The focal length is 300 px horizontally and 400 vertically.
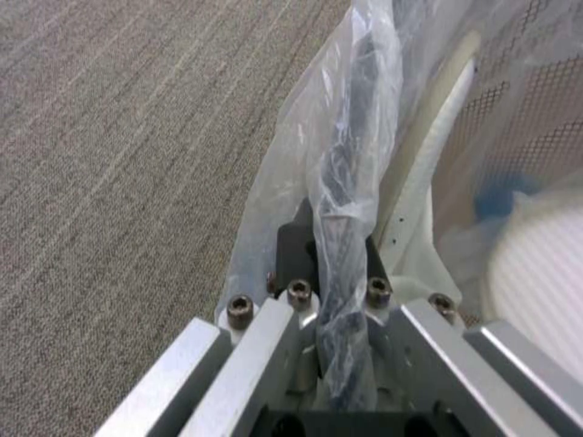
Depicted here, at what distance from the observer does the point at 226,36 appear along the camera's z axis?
62.5 cm

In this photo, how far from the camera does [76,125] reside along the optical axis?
49.4 centimetres

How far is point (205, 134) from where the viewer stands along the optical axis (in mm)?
527

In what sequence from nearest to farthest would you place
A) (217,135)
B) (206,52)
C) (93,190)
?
(93,190), (217,135), (206,52)

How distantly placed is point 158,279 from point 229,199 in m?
0.142

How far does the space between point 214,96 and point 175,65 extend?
94 mm

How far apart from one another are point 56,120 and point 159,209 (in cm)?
21.9

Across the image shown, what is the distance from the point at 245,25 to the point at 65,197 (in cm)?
43.1

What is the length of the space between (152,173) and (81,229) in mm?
118

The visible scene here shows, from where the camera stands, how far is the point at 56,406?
1.157ft

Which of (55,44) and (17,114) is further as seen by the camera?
(55,44)

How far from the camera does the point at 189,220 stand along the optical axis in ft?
1.530

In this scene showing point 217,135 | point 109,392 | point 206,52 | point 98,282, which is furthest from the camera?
point 206,52

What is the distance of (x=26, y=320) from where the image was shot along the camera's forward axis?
0.381 metres

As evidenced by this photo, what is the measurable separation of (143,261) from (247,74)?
33.6cm

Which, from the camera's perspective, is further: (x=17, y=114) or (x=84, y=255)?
(x=17, y=114)

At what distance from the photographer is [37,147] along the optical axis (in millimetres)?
468

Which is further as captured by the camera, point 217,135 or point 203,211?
point 217,135

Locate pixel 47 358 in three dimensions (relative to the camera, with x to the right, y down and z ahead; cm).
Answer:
(-30.6, 12.9, 36.8)

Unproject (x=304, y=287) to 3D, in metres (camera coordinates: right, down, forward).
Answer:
(0.004, 0.017, 0.103)

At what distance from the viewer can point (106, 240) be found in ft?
1.427

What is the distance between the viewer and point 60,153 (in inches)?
18.52

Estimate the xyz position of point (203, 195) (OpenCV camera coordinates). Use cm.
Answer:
(-14.4, -3.2, 48.5)
